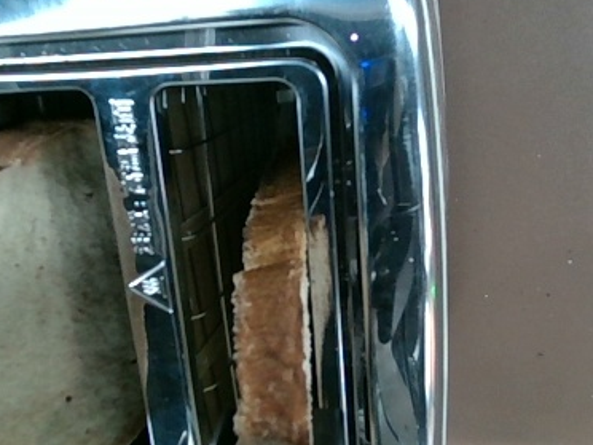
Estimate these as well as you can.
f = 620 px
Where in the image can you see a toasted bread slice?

column 276, row 381

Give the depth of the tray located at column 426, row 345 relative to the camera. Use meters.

I'd need a view that shows the tray, and this one doesn't.

